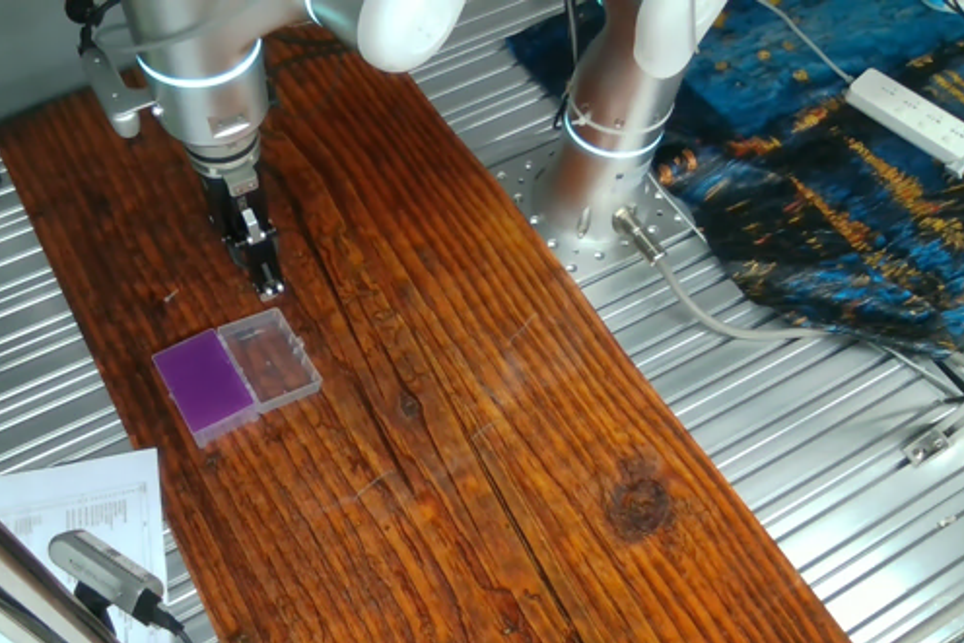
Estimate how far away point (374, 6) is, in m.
0.633
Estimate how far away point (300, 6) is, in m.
0.685
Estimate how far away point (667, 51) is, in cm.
95.9
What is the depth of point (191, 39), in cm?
66.5
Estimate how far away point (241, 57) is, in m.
0.706
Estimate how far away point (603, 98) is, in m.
1.040
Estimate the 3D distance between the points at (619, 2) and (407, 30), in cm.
38.5
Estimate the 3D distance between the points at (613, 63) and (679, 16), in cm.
10.0
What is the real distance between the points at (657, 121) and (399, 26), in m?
0.529
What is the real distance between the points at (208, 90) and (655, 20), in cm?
47.3
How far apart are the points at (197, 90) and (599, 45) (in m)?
0.506
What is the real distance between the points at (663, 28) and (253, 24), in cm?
44.7
